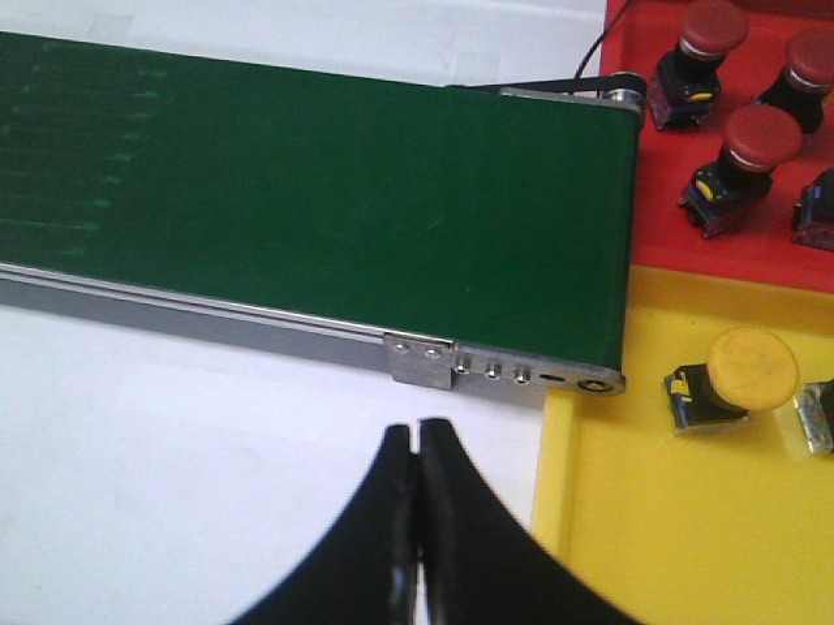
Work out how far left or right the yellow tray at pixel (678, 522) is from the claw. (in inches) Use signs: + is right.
5.1

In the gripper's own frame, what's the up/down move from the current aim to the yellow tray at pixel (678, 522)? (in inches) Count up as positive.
-5.9

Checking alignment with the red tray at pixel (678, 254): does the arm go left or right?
right

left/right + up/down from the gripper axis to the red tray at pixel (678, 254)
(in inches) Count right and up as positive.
[5.6, -1.2]

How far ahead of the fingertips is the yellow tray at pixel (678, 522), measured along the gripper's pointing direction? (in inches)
6.7

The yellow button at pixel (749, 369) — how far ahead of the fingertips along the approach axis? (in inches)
6.1

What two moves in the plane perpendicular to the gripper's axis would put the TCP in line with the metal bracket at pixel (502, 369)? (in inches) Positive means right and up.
[1.5, -2.7]

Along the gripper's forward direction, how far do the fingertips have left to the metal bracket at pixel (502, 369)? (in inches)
6.9

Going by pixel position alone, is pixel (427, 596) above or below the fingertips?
below

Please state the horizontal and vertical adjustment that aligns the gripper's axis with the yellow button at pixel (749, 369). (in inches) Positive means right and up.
[5.6, -2.2]

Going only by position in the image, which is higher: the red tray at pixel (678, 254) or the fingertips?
the red tray at pixel (678, 254)

